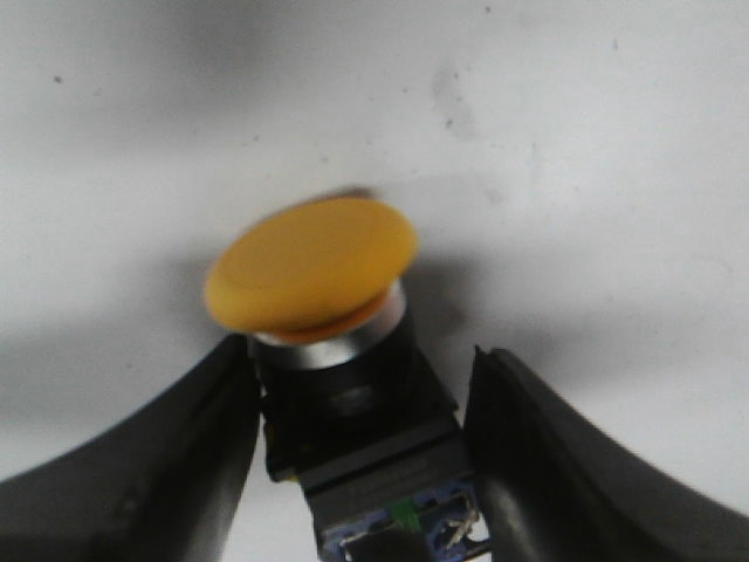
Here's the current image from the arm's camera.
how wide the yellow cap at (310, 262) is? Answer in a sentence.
The physical width of the yellow cap at (310, 262) comes out to 3.9 cm.
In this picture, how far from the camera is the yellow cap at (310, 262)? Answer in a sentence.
The range from the camera to the yellow cap at (310, 262) is 10.0 cm.
